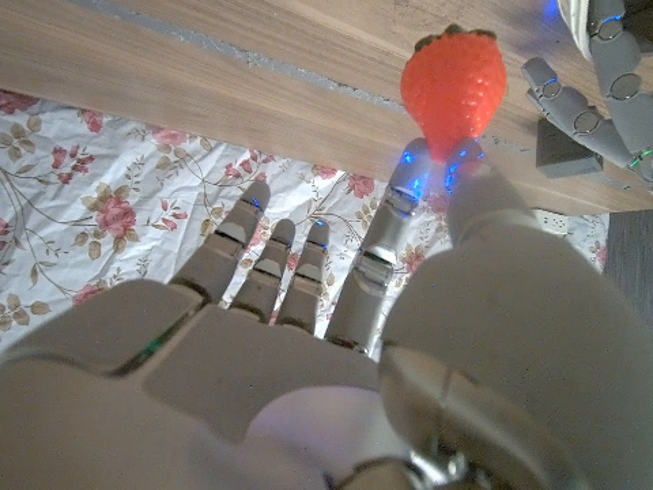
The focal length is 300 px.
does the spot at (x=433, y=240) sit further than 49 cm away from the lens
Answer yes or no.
yes
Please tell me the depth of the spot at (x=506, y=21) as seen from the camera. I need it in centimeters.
about 23.5 cm
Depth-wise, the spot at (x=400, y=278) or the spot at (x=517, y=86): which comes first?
the spot at (x=517, y=86)
